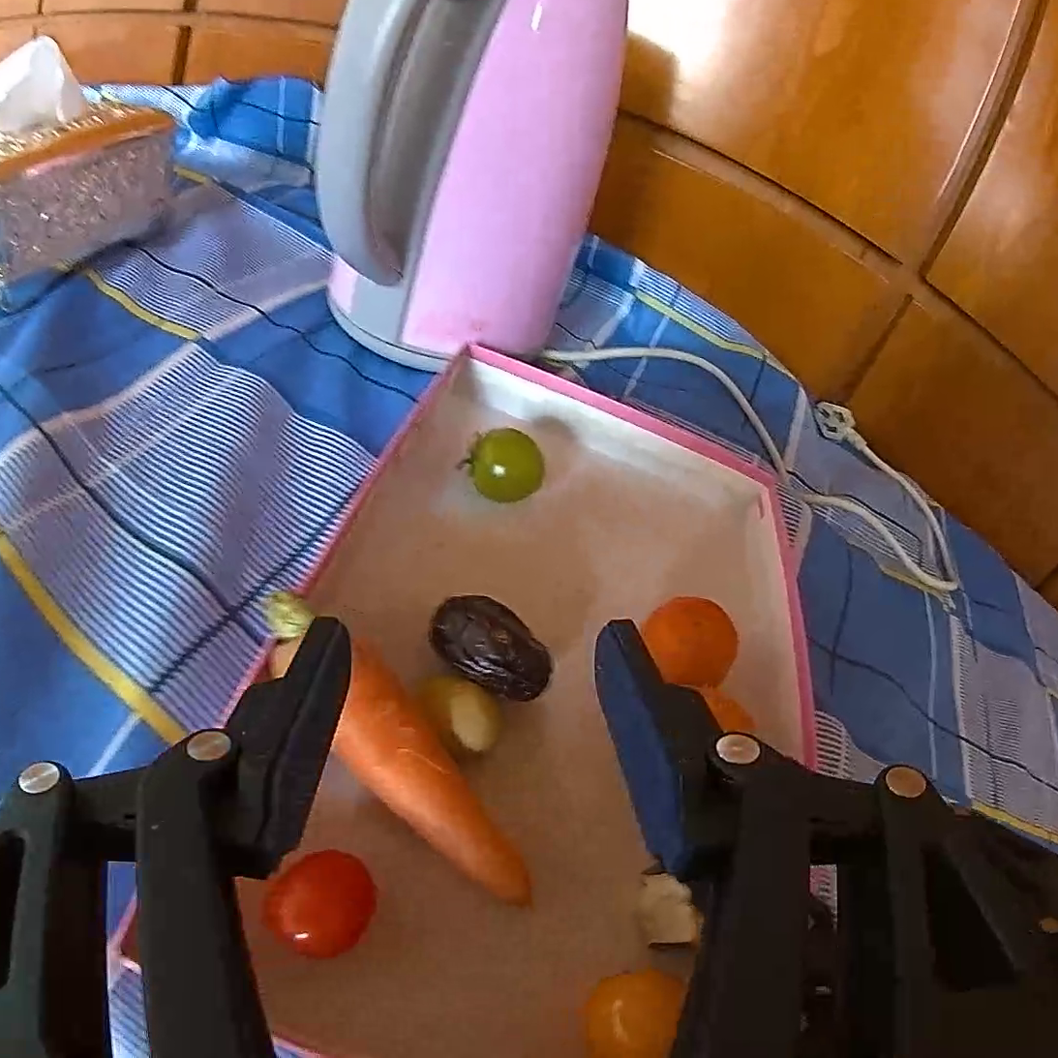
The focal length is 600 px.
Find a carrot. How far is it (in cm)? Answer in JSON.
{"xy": [417, 769], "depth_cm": 14.0}
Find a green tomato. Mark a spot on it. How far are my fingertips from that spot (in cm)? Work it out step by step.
Where the fingertips would meet: at (468, 628), depth: about 13.1 cm
Green tomato: at (507, 464), depth: about 24.5 cm
Forward = object depth - fingertip depth = 24.5 - 13.1 = 11.4 cm
Right of the fingertips: about 1.6 cm
Down from the fingertips: about -3.9 cm
Straight-line distance = sqrt(forward^2 + right^2 + down^2) = sqrt(11.4^2 + 1.6^2 + (-3.9)^2) = 12.2 cm
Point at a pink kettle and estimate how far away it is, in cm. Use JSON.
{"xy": [475, 139], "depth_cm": 23.7}
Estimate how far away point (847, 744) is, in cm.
21.7
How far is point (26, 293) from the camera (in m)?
0.275
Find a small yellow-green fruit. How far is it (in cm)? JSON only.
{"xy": [470, 715], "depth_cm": 16.0}
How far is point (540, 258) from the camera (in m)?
0.295
